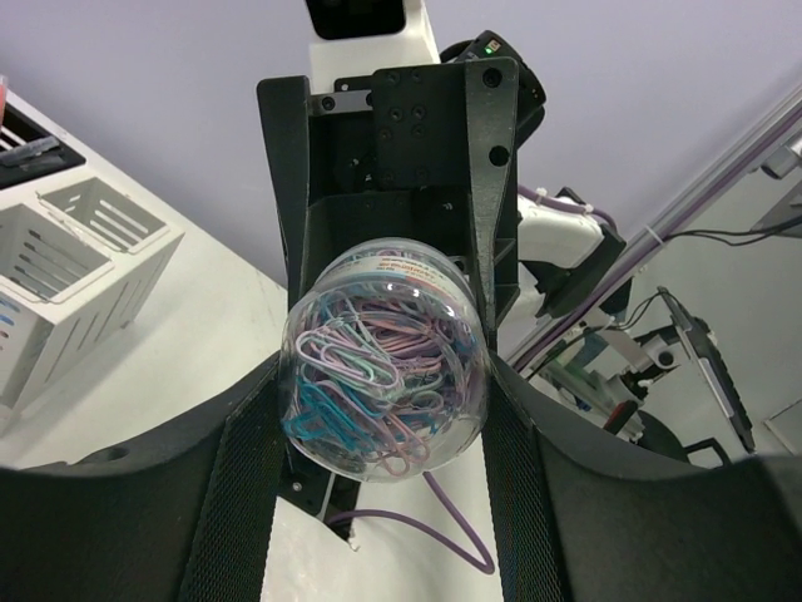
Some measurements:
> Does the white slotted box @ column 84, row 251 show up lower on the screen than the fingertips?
No.
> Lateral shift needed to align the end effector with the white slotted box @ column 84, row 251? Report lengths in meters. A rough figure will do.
Approximately 0.25 m to the left.
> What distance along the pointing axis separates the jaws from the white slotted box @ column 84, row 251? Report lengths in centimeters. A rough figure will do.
That'd be 21 cm.
